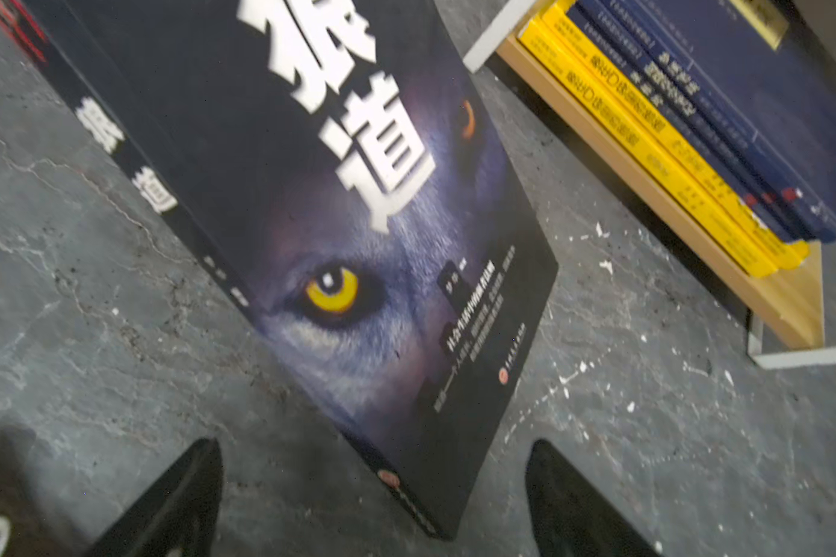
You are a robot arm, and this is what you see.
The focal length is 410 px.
Query: After a pan to centre the larger black book @ (262, 76) that stops halfway, on which side of centre does the larger black book @ (262, 76) remain, right or left?
Result: Left.
Query: From the viewpoint of someone looking back toward the camera, is the larger black book @ (262, 76) right of the blue book @ (590, 16)?
Result: Yes.
Query: Hit the blue book @ (590, 16) from its left side, as seen in the image: would it move toward the picture's middle?
Result: No.
